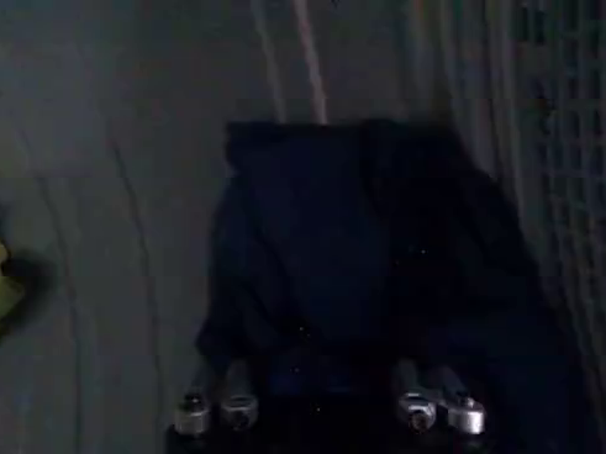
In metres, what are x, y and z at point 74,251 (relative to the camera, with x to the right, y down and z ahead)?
(-0.133, 0.014, 0.232)

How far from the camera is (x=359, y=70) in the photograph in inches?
8.11

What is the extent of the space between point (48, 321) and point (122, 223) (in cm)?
8.1

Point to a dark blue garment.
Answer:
[352,247]

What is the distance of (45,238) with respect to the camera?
0.23 meters

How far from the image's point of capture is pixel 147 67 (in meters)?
0.21

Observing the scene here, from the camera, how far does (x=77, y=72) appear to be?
21.1cm

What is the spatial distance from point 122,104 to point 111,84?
11 mm

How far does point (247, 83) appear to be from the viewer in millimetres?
209

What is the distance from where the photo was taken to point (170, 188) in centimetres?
22.1

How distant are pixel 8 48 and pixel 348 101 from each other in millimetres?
182

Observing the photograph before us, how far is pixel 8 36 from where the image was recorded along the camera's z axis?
0.21 m

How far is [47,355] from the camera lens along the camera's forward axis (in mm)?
247

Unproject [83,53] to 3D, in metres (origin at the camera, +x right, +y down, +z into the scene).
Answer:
(-0.115, -0.091, 0.209)

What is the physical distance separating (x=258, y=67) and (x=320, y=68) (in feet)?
0.10
